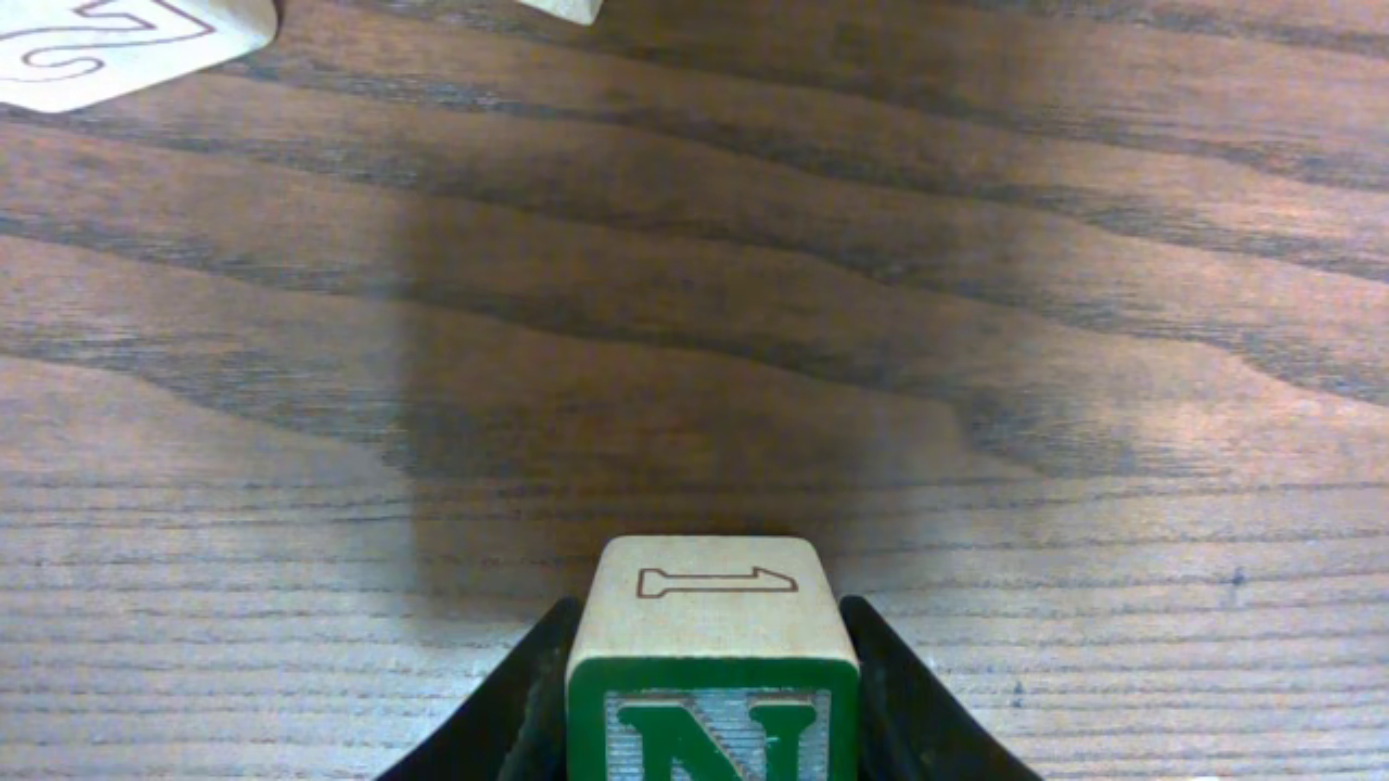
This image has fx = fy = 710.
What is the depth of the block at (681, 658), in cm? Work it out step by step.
Real size ~ 2.8 cm
Edges: (571, 658), (856, 658)
Size in the image = 856 - 571 = 285 px
Distance from the camera = focal length * real size / size in the image = 710 * 2.8 / 285 = 7.0 cm
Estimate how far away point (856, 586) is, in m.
0.10
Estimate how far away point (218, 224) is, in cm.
8.7
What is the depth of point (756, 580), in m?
0.09
